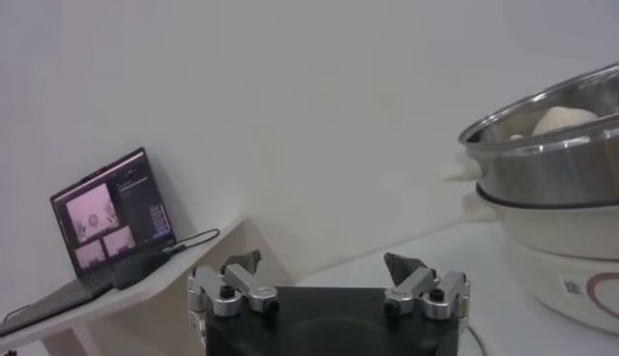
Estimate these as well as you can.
Prompt: i need the depth for point <171, 20>
(in inches)
Response: approximately 29 inches

Prompt: i need the depth for point <273, 96>
(in inches)
Response: approximately 28 inches

Prompt: i need the depth for point <181, 237>
(in inches)
Response: approximately 33 inches

